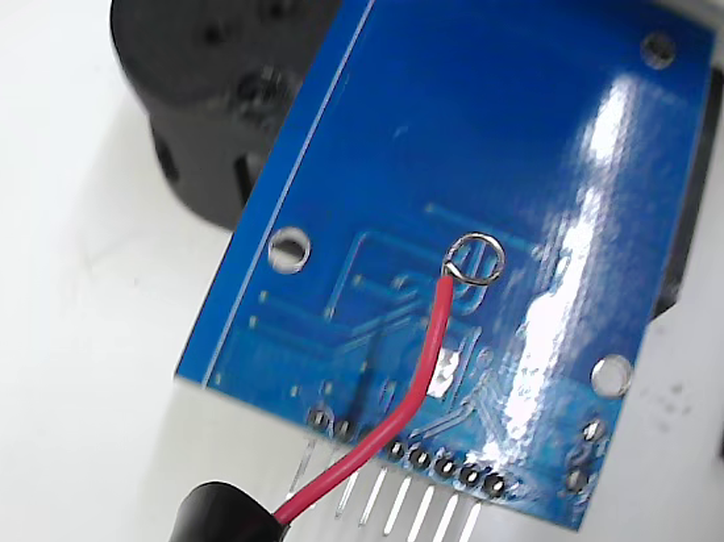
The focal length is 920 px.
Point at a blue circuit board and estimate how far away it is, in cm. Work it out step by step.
Location: (520, 124)
Endpoints: (275, 145), (659, 285)
Size in pixels = sqrt((659 - 275)**2 + (285 - 145)**2) = 409 px
True size ~ 8.5 cm
Distance from the camera = focal length * true size / size in pixels = 920 * 8.5 / 409 = 19.1 cm
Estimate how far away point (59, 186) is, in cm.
27.2
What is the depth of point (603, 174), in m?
0.18
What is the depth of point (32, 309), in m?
0.26
